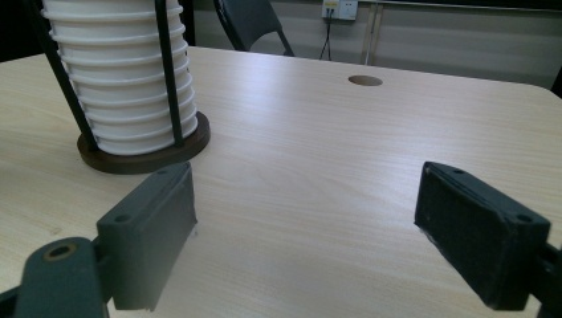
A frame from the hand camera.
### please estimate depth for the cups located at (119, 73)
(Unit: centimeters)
about 18.6 cm

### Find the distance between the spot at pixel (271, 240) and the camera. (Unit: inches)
about 6.6 in

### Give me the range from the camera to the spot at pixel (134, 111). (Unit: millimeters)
about 202 mm

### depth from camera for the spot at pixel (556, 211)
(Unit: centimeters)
about 19.4 cm

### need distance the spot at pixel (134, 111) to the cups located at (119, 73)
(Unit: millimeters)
about 27 mm

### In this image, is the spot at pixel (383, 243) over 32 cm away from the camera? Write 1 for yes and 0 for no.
0

